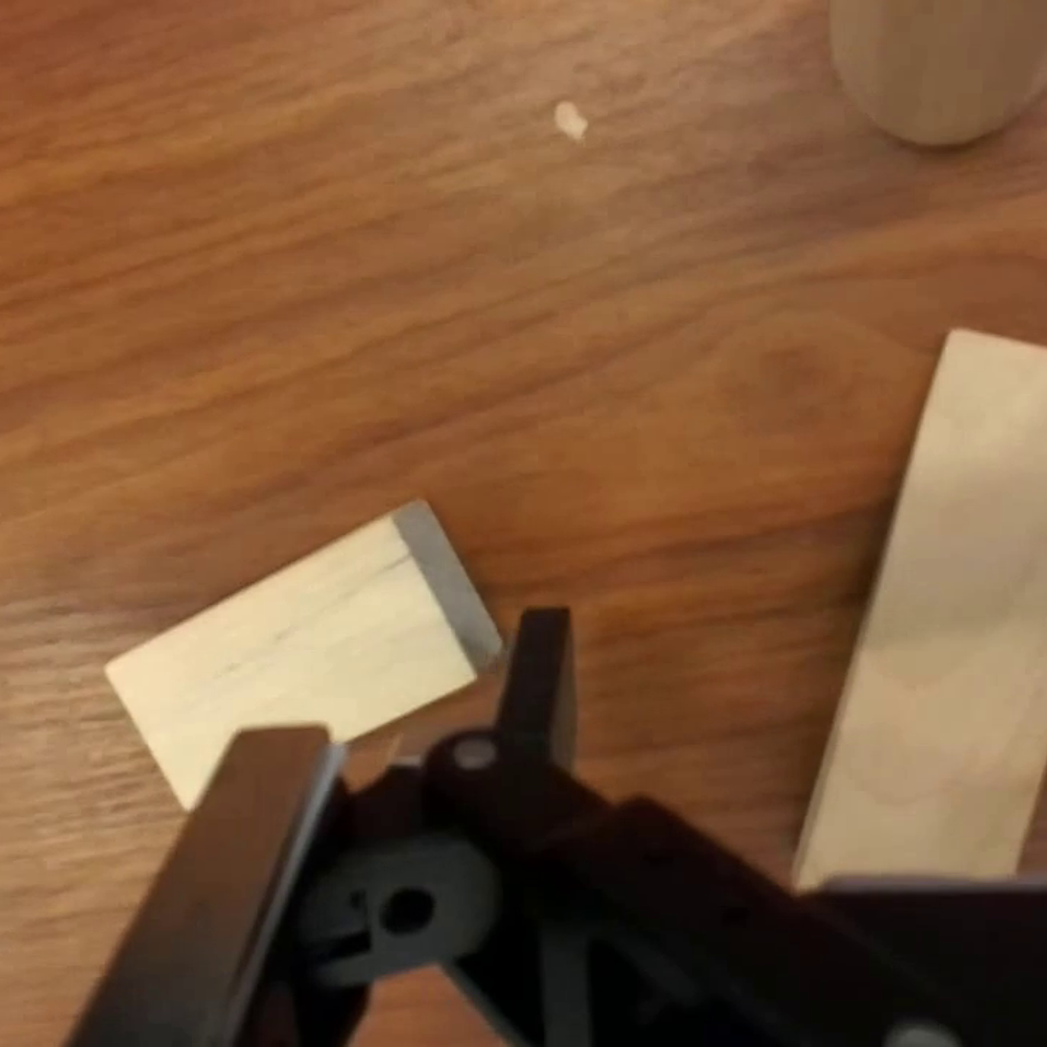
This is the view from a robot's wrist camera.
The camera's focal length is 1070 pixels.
Query: I'm curious how long the rectangular block at column 300, row 653 is. Reply in plain English.
Result: Roughly 0.063 m at its longest.
Query: Does the rectangular block at column 300, row 653 measure less than 0.046 m from side to side? Reply YES or NO.
Result: YES
Query: how far away is the rectangular block at column 300, row 653 from the sloped wooden block at column 976, row 626
Reply in plain English.
Result: About 0.108 m.
Query: How far off is the sloped wooden block at column 976, row 626 from whoever took this picture? Reply in plain English.
Result: Maybe 0.162 m.
